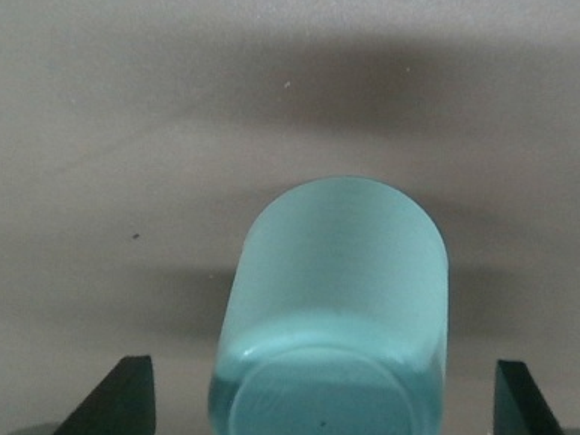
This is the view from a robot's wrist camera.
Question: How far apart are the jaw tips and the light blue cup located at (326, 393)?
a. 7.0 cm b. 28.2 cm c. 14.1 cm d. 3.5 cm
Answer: d

